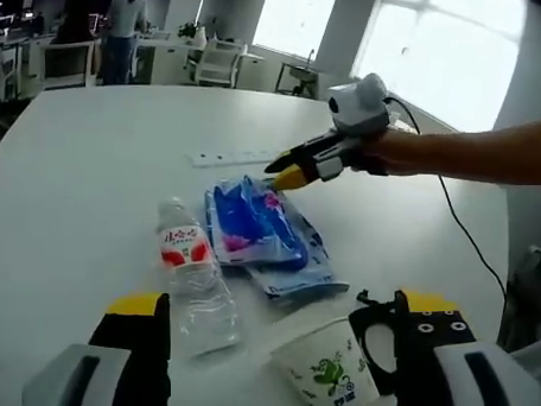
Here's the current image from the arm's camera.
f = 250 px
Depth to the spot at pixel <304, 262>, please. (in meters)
0.306 meters.

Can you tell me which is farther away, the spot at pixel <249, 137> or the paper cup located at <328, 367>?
The spot at pixel <249, 137>.

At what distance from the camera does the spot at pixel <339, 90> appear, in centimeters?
29.3 centimeters.

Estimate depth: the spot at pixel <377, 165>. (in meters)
0.333 meters.

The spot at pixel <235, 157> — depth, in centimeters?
49.8 centimeters.

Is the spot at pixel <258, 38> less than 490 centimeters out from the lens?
Yes.

